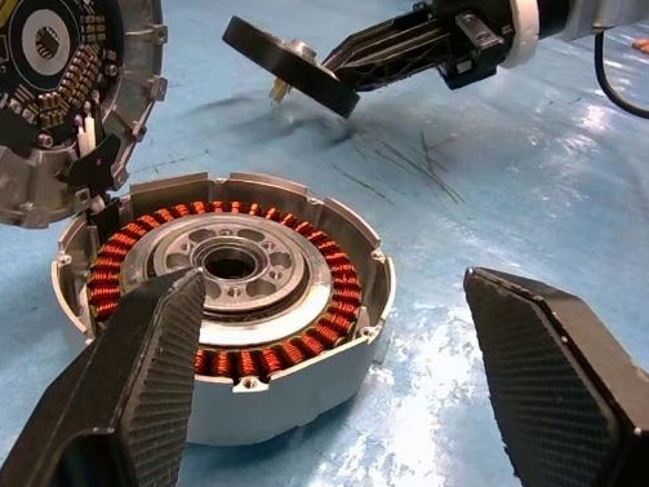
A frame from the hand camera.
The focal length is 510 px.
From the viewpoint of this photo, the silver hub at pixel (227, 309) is 128 mm away.
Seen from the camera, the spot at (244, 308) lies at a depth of 129 mm.
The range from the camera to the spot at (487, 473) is 136 mm.
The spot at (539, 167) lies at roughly 297 mm from the camera.
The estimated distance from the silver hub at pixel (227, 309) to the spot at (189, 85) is 234 mm.
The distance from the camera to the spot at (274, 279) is 139 mm.
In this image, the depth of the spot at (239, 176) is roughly 178 mm.
